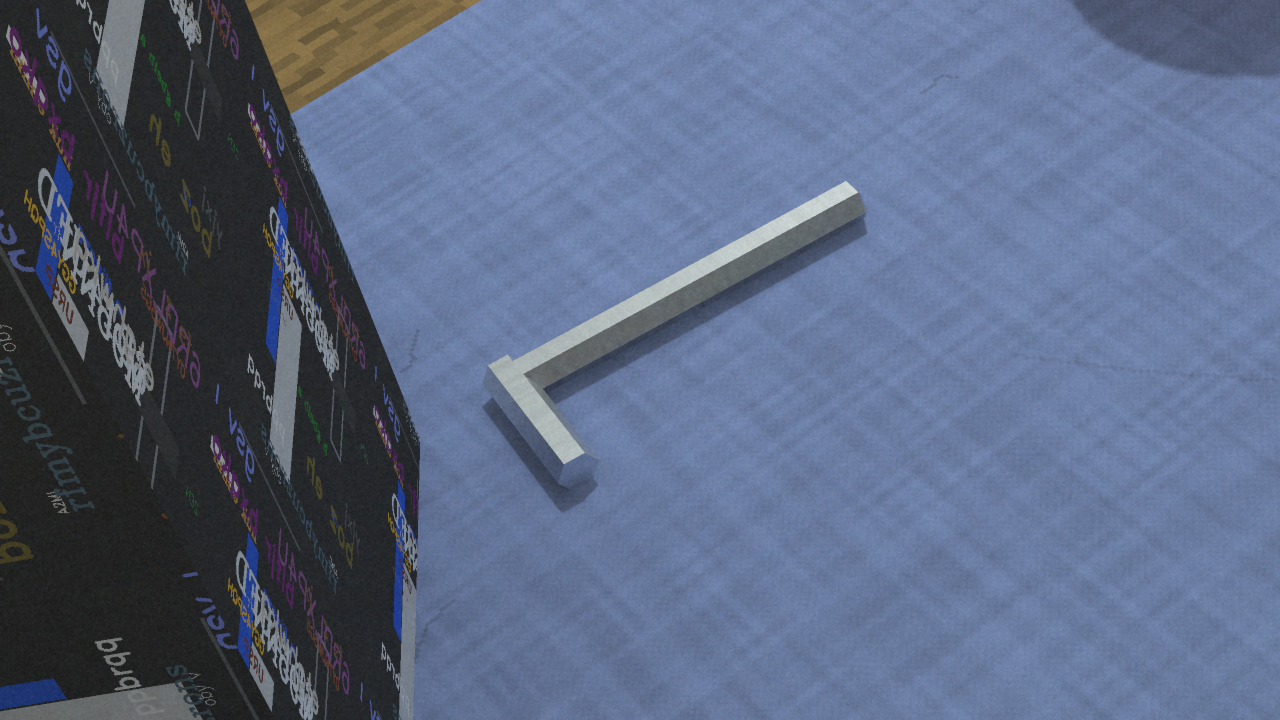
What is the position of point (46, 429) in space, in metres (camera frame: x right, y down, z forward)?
(-0.056, 0.007, 0.220)

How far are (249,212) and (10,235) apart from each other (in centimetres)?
7.9

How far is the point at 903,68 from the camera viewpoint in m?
0.40

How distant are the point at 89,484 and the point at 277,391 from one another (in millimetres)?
55

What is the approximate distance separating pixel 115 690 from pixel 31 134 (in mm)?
68

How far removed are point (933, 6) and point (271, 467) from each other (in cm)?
18.1

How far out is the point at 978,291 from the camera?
0.36 metres

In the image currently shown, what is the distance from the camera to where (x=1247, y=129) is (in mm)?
369

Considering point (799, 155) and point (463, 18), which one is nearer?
point (799, 155)

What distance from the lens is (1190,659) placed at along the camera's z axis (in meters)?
0.30

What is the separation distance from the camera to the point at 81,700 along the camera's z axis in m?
0.25

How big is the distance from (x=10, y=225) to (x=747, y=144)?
0.667 ft

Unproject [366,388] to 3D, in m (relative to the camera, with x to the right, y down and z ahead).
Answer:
(-0.039, 0.004, 0.326)

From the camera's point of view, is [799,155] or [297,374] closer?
[297,374]

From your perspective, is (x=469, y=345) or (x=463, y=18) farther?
(x=463, y=18)

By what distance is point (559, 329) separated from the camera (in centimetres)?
36.8

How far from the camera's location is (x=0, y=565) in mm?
234

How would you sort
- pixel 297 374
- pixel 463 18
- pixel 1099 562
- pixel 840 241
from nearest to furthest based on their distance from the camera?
pixel 297 374
pixel 1099 562
pixel 840 241
pixel 463 18

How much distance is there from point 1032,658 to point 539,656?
6.8 centimetres

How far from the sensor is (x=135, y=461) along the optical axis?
224mm

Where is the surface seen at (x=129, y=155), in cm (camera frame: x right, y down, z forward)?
(-5.3, -2.1, 23.8)

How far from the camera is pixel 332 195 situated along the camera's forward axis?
40.3 centimetres

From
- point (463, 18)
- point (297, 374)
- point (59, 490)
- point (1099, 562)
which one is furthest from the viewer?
point (463, 18)
